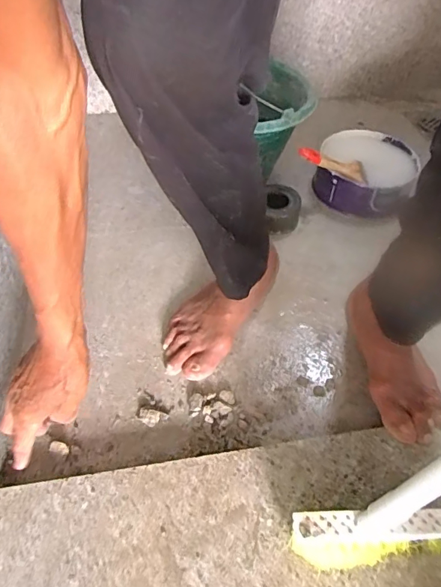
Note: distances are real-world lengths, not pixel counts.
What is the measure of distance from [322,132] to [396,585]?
34.11 inches

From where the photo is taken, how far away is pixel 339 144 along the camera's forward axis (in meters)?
0.809

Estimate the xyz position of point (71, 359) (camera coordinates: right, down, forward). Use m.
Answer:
(-0.142, 0.063, 0.423)

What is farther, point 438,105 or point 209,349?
point 438,105

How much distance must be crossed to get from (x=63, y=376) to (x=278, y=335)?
0.310 meters

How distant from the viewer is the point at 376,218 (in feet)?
2.543

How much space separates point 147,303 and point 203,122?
36.2 centimetres

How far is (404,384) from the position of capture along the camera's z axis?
54.5cm

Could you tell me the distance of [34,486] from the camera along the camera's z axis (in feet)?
1.550

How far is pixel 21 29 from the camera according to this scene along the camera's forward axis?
22.3 centimetres

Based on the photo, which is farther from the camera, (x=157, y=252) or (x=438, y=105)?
(x=438, y=105)

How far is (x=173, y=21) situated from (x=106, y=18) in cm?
4.0

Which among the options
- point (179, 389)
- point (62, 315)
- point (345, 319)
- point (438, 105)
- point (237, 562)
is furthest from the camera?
point (438, 105)

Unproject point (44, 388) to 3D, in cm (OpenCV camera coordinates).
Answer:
(-16.9, 9.1, 42.5)

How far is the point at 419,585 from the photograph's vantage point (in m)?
0.421

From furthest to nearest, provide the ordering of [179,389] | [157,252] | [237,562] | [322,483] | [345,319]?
[157,252], [345,319], [179,389], [322,483], [237,562]

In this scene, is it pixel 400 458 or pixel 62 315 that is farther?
pixel 400 458

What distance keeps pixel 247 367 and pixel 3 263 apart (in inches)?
13.72

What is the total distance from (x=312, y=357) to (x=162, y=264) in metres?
0.282

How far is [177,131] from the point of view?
13.38 inches

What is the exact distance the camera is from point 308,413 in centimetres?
55.8

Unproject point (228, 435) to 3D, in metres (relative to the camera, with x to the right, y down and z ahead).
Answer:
(0.010, 0.169, 0.526)

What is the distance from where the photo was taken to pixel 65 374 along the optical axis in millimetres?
426
